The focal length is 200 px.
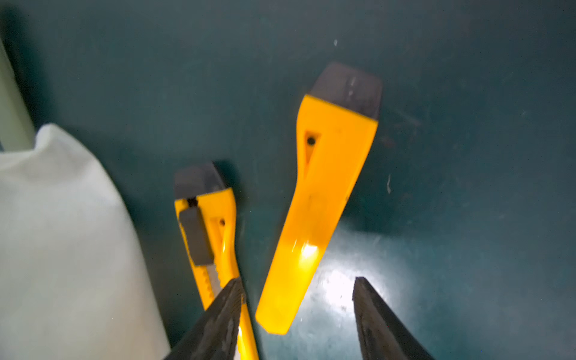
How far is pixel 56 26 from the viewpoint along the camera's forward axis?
145 millimetres

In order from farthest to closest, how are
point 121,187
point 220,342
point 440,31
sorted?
point 121,187
point 440,31
point 220,342

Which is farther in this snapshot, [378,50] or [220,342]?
[378,50]

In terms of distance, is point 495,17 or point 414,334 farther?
point 414,334

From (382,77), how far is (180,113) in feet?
0.408

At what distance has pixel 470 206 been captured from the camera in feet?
0.350

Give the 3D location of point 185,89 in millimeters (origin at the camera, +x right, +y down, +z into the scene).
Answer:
(-69, -53, 130)

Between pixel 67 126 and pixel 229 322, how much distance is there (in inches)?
7.41

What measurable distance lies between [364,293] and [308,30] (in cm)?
12.3

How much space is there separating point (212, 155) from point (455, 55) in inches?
5.62

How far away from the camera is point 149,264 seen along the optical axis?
0.157 meters

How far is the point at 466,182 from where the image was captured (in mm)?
105

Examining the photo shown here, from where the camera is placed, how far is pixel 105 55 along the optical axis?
0.139m

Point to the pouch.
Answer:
(62,233)

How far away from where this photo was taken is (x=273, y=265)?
117 mm

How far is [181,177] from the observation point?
128 mm

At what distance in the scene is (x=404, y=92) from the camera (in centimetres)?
10.5

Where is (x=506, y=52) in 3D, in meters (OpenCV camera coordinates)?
(0.101, -0.055, 0.095)

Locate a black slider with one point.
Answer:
[196, 237]
